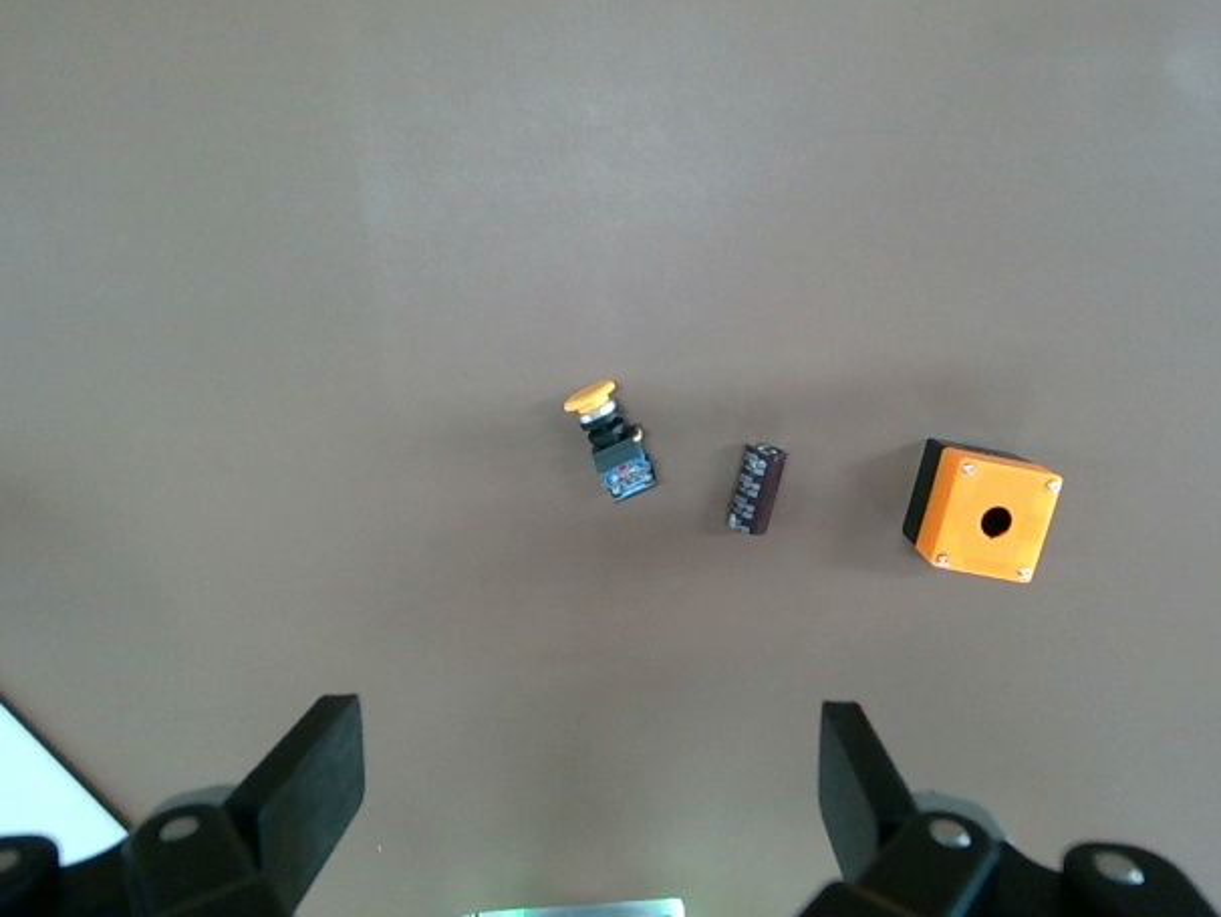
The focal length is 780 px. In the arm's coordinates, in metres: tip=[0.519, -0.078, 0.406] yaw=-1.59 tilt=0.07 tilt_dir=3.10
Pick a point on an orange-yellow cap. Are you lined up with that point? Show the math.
Orange-yellow cap: at (597, 394)
Spot straight below the gripper: (629, 415)
Error right in the picture ≈ -0.021 m
Error up in the picture ≈ 0.020 m
Picture right, in the arm's axes = (cos(yaw), sin(yaw)) = (cos(-1.59), sin(-1.59)) = (-0.019, -1.000)
Picture up, in the arm's axes = (-sin(yaw), cos(yaw)) = (1.000, -0.019)
Move = error right × picture right + error up × picture up = -0.021 × (-0.019, -1.000) + 0.020 × (1.000, -0.019) = (0.020, 0.021) m
Goal = tip + move = (0.519, -0.078) + (0.020, 0.021) = (0.539, -0.057) m
Length of the move = √(0.020² + 0.021²) = 0.029 m
Lined up (within 0.02 m)? 0.029 ≥ 0.02, so no
